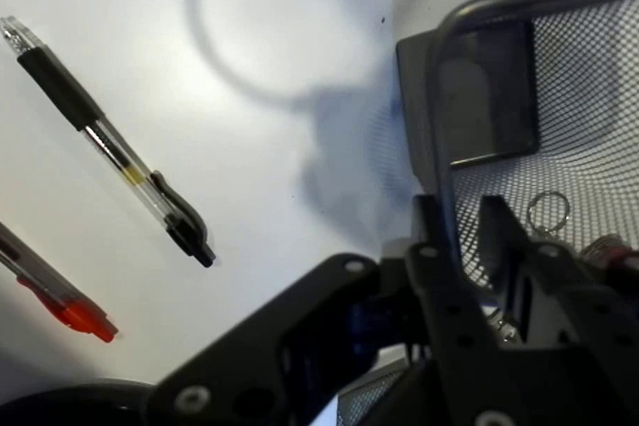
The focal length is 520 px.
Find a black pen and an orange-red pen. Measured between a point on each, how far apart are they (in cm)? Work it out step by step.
Black pen: pixel (107, 142), depth ≈ 24.0 cm
Orange-red pen: pixel (12, 253), depth ≈ 25.3 cm
Difference across the image ≈ 7.5 cm
Depth difference = 25.3 − 24.0 = 1.3 cm
Distance = √(difference across the image² + depth difference²) = √(7.5² + 1.3²) = 7.6 cm
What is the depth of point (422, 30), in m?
0.250
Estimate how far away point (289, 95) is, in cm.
25.1
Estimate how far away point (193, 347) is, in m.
0.290
